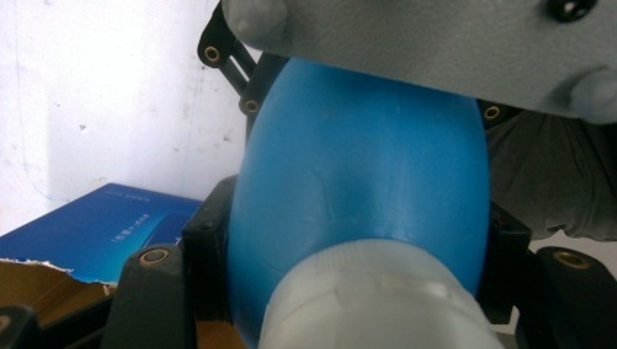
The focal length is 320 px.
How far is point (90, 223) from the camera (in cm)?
27.5
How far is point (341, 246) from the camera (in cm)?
6.4
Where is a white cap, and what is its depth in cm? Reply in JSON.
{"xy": [368, 294], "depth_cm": 5.1}
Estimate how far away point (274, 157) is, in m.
0.075
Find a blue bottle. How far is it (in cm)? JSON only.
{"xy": [365, 166], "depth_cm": 6.9}
